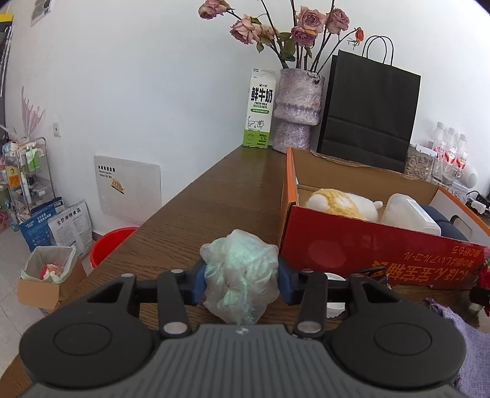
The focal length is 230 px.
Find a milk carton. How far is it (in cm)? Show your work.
Location: (259, 109)
Endpoints: (247, 107), (272, 110)
Size in the image = sqrt((272 - 247)^2 + (110 - 107)^2) = 25 px
Physical size: about 7.0 cm
Distance = focal length * physical size / size in the image = 230 * 7.0 / 25 = 64.4 cm
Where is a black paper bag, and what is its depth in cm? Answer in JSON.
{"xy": [371, 113], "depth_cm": 52.5}
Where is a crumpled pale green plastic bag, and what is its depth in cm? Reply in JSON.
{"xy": [242, 275], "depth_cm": 12.3}
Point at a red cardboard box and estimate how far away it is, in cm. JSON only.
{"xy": [367, 254], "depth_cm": 17.9}
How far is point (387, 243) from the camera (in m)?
0.170
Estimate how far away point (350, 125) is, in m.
0.553
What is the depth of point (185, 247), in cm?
23.4
